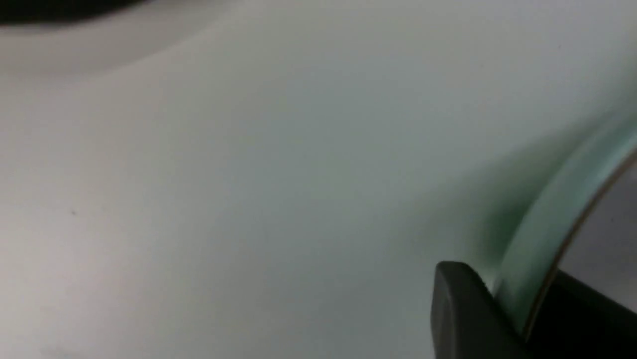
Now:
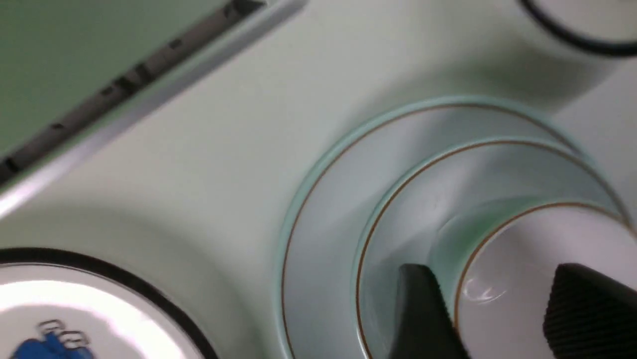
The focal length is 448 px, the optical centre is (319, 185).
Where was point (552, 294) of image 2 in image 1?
on the gripper
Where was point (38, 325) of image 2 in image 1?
out of view
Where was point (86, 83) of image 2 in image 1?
out of view
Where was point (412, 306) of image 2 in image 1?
on the gripper
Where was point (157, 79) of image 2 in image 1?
out of view
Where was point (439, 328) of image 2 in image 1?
on the gripper
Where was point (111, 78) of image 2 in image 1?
out of view
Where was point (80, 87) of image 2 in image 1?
out of view
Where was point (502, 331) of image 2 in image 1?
out of view
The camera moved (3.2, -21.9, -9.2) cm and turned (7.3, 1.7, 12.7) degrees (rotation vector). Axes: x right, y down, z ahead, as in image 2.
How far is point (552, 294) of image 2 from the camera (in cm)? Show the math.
Same point in image 1: it moves with the camera, so can't triangulate
Estimated depth ≈ 11.5 cm
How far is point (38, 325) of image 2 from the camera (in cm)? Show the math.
Same point in image 1: out of view, so can't triangulate
Estimated depth ≈ 20.3 cm
